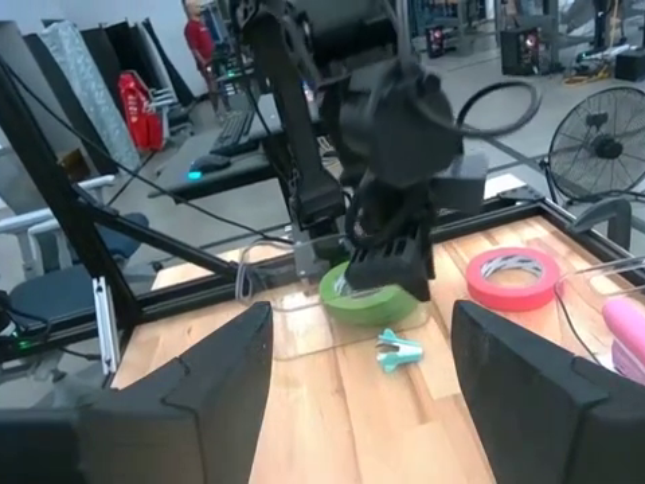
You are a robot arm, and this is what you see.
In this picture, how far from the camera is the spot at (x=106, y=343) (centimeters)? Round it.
68 centimeters

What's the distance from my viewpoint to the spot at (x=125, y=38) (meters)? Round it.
5.13 meters

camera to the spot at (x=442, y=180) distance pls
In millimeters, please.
353 millimeters

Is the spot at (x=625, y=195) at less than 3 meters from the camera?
Yep

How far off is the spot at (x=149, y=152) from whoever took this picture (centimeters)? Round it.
478 centimeters

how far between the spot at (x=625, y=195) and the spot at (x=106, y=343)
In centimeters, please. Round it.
253 centimeters

